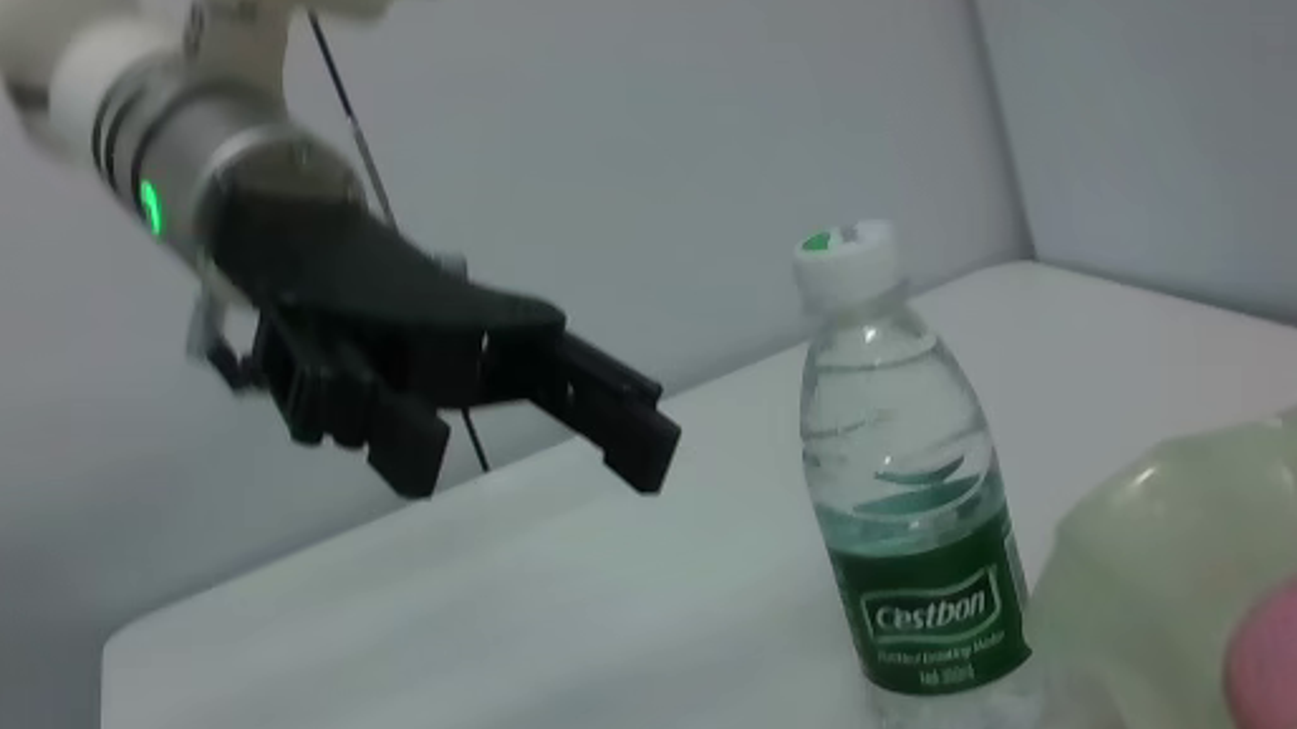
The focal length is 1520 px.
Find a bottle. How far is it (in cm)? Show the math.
Position in the image: (904, 485)
Endpoints: (817, 518), (997, 467)
Size in pixels = √((997 − 817)² + (518 − 467)²) = 187 px
Actual size ≈ 5.7 cm
Depth = focal length × actual size ÷ size in pixels = 1520 × 5.7 ÷ 187 = 46.3 cm
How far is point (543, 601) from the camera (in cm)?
71.6
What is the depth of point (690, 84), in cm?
86.5
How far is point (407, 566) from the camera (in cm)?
80.7
